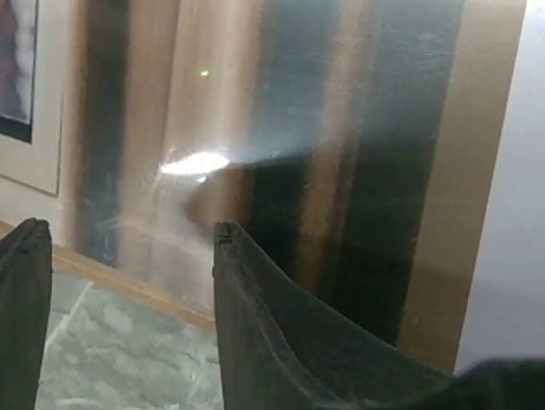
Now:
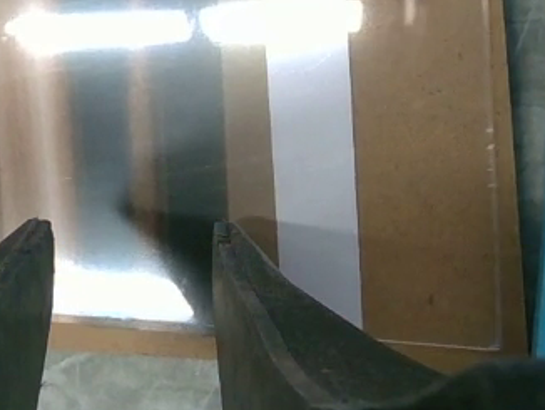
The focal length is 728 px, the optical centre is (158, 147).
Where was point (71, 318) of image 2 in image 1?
hidden
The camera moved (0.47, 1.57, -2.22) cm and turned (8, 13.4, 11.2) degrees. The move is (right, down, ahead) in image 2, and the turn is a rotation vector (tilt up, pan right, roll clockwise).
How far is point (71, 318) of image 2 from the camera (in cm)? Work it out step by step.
In image 1: hidden, so can't triangulate
Depth by eye ≈ 17.7 cm
